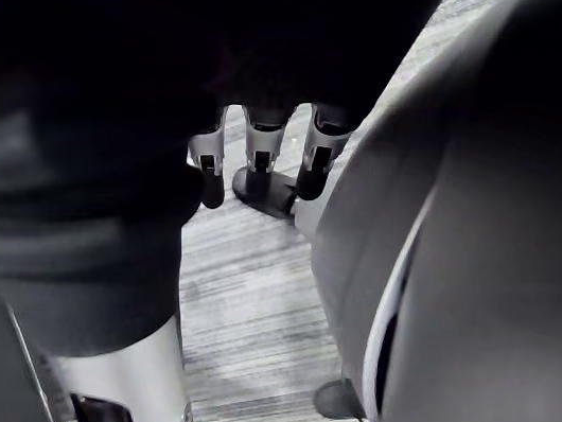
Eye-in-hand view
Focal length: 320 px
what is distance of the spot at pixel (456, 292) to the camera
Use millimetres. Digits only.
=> 65
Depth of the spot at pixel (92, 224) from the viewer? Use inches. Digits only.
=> 1.9
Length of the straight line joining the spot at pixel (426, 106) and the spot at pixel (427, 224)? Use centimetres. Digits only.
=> 2.9
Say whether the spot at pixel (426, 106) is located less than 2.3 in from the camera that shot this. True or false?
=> false
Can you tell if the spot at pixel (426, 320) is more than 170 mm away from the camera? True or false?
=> false
